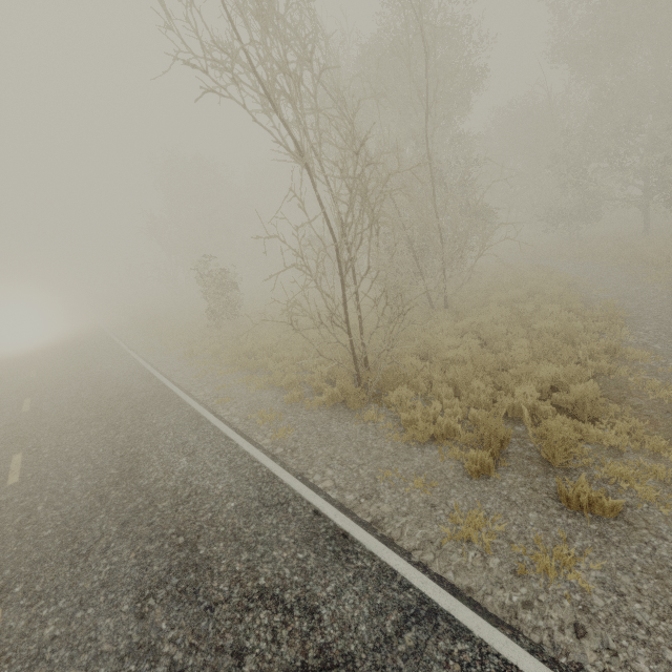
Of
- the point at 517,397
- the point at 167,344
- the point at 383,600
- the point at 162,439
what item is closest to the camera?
the point at 383,600

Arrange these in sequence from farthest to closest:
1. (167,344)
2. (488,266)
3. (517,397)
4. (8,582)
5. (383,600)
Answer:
(488,266) > (167,344) > (517,397) > (8,582) > (383,600)

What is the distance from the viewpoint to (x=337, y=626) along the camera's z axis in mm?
3266

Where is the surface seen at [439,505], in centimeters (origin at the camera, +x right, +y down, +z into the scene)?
(144, 236, 468)

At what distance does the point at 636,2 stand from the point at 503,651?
94.2ft

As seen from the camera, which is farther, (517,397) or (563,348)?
(563,348)

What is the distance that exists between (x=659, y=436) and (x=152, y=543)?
298 inches

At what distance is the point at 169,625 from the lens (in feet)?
11.5

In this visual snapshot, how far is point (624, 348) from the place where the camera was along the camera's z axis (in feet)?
27.8

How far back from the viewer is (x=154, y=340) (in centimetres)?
1816

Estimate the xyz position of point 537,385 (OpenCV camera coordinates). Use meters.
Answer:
(4.18, 1.04, 6.99)

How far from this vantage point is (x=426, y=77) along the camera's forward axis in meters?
10.1

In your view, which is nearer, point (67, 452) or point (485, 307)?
point (67, 452)

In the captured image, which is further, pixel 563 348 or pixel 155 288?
pixel 155 288

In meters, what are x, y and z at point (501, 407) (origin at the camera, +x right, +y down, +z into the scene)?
(3.24, 1.41, 6.59)

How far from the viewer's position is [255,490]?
5316mm

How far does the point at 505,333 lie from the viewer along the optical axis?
10.3 metres

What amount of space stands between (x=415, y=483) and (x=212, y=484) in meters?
3.31

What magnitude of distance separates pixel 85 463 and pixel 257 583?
5161mm

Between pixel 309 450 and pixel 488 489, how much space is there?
313 cm

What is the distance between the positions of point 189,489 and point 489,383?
20.9ft

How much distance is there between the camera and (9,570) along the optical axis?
178 inches

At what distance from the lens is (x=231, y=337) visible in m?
16.0
